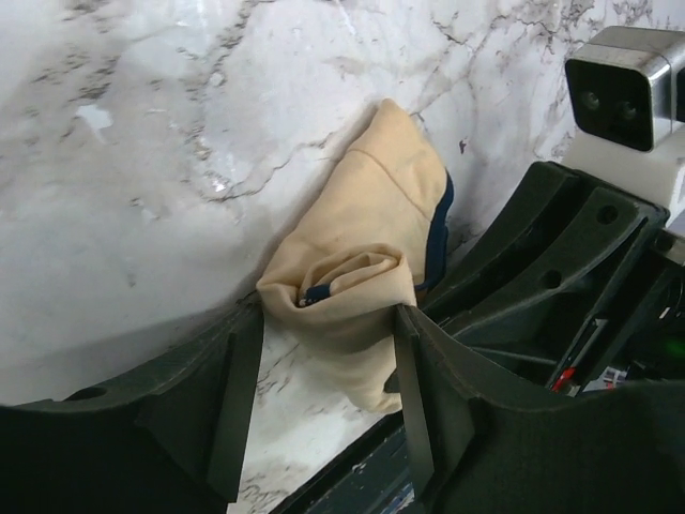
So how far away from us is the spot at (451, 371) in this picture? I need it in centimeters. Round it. 9 centimeters
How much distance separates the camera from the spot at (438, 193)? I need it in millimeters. 193 millimeters
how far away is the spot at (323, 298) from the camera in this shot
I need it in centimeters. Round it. 14 centimeters
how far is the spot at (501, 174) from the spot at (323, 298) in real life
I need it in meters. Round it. 0.17 meters
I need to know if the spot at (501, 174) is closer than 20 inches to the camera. yep
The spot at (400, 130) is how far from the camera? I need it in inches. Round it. 7 inches
